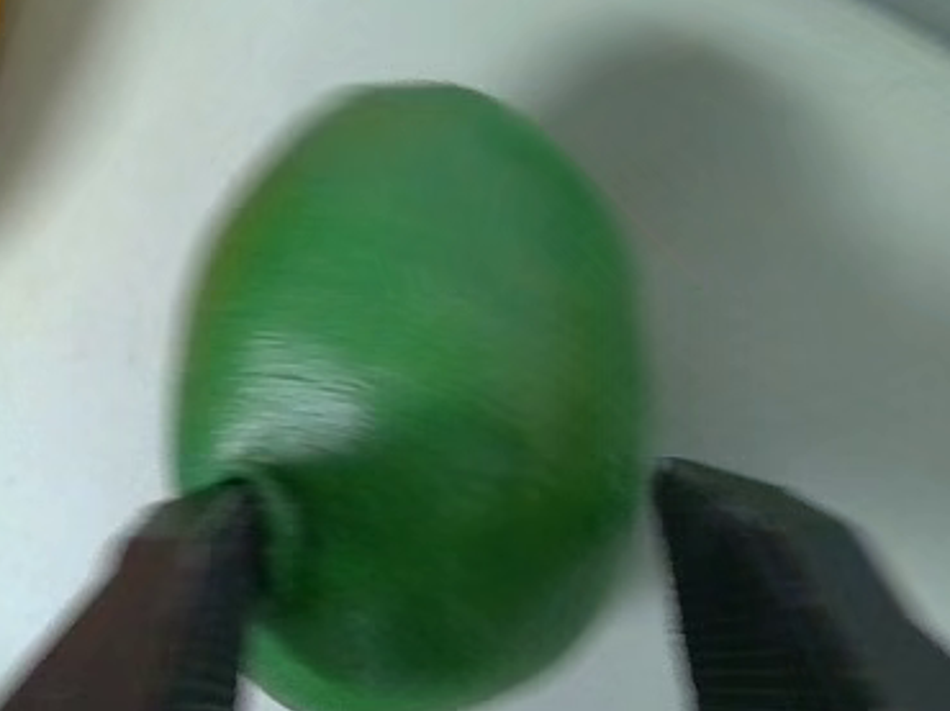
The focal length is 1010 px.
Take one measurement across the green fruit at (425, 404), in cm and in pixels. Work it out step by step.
Physical size ≈ 4.4 cm
Edge pixels: (181, 404), (643, 404)
Size in the image = 643 − 181 = 462 px
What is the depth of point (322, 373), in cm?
9.0
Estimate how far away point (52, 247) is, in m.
0.175
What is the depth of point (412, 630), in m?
0.091
